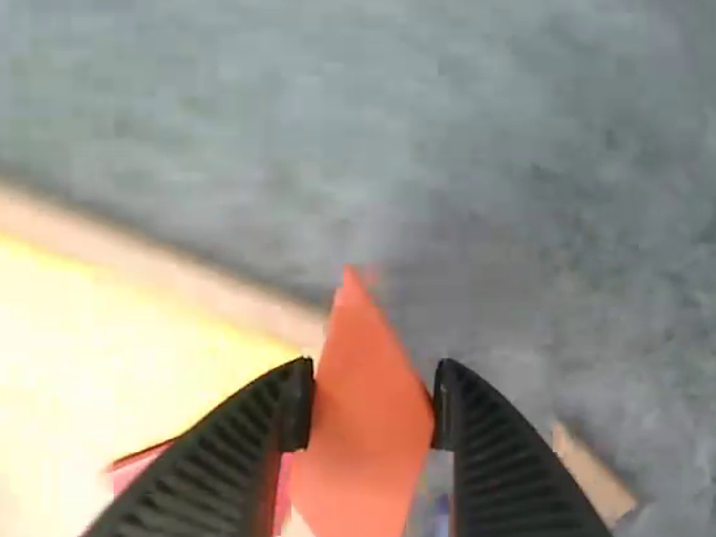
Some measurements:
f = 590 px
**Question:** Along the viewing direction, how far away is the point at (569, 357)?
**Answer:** 15.7 centimeters

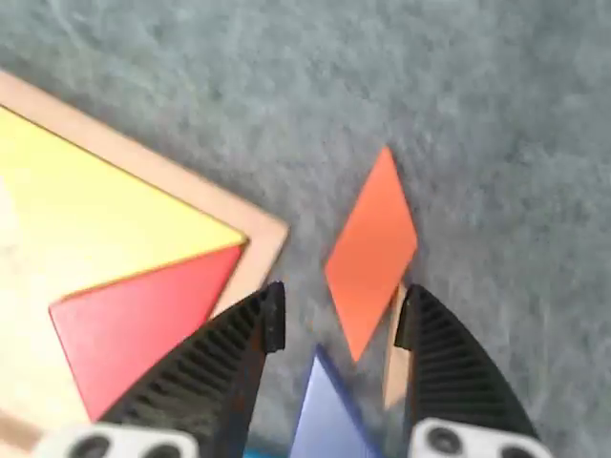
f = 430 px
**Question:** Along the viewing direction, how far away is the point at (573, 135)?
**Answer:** 15.8 centimeters

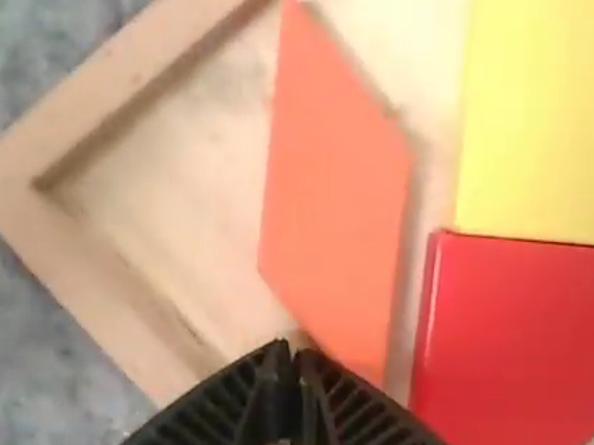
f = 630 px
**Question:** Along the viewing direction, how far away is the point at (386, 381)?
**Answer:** 12.5 centimeters

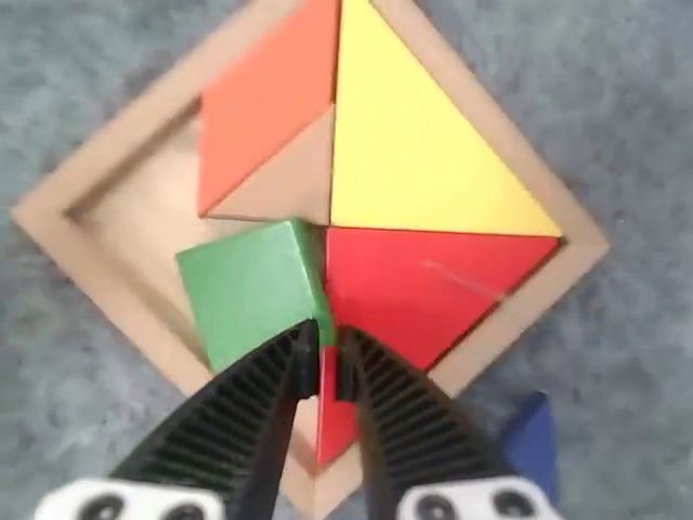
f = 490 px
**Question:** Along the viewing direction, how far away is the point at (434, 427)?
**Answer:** 9.0 centimeters

